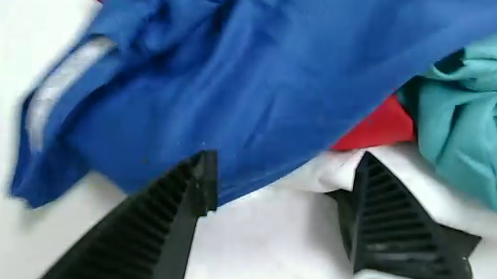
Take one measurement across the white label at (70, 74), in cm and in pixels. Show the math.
Physical span ≈ 7.0 cm
Endpoints: (28, 135), (97, 37)
Span in the image = √((97 − 28)² + (135 − 37)²) = 120 px
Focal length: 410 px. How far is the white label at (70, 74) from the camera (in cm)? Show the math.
Depth = focal length × physical span / span in the image = 410 × 7.0 / 120 = 23.9 cm
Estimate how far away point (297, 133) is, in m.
0.17
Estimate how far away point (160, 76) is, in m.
0.22
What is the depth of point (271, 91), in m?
0.18
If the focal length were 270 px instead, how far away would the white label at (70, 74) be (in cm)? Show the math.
Depth = focal length × physical span / span in the image = 270 × 7.0 / 120 = 15.8 cm
